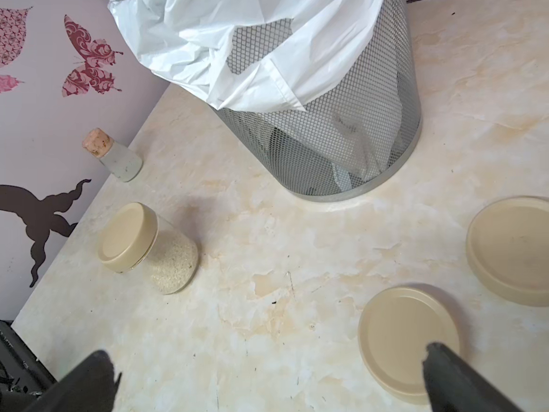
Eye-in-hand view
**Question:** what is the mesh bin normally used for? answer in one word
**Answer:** trash

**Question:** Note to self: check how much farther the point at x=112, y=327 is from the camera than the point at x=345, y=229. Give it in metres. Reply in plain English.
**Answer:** My estimate is 0.114 meters.

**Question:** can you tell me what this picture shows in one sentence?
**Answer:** a gripper is over a cream marbled surface with a lined mesh bin, a lidded jar, a small corked bottle and two round beige lids or lidded containers, next to a wall with butterfly decorations.

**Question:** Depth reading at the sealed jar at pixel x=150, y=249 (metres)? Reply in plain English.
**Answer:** About 0.394 meters.

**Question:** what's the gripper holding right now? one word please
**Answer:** nothing

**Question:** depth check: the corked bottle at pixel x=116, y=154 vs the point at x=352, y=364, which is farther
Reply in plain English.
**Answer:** The farther one is the corked bottle at pixel x=116, y=154.

